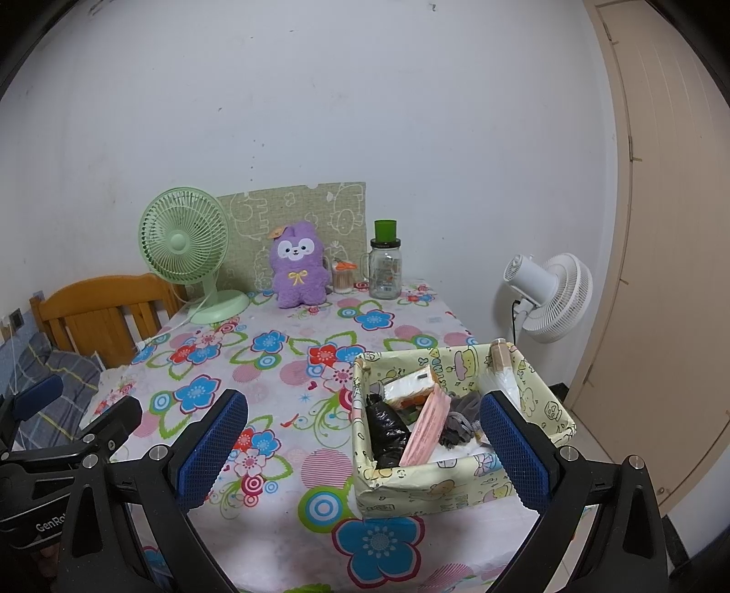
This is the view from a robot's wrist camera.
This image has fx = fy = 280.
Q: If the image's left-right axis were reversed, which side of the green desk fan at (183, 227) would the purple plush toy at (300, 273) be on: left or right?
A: left
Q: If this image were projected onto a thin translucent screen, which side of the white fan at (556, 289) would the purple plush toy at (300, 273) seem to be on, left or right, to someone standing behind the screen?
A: right
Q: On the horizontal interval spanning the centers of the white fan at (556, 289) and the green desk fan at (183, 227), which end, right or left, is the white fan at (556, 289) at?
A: right
